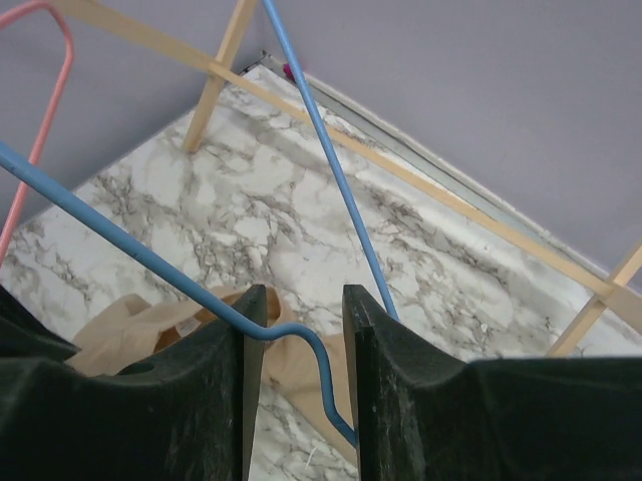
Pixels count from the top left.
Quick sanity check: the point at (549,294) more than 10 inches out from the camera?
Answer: yes
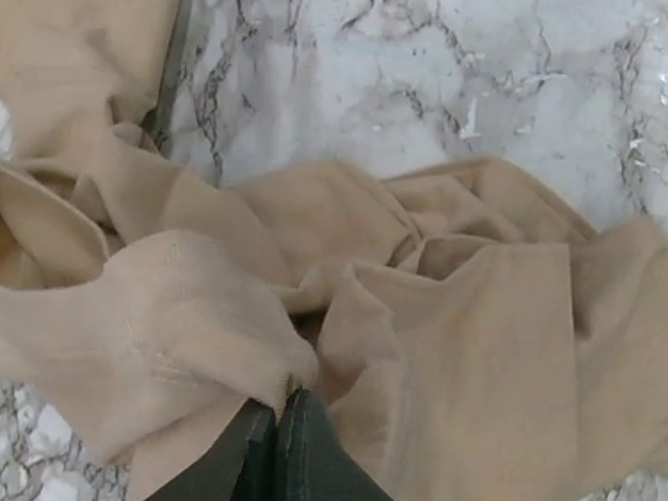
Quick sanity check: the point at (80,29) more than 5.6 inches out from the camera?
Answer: yes
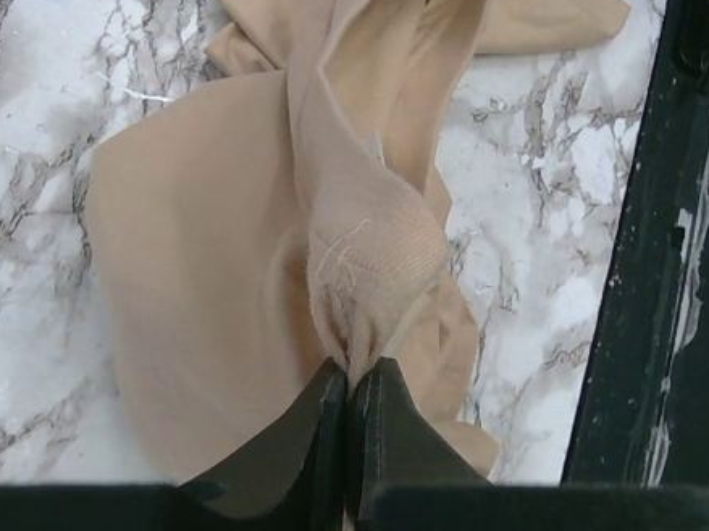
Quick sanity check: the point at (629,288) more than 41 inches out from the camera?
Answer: no
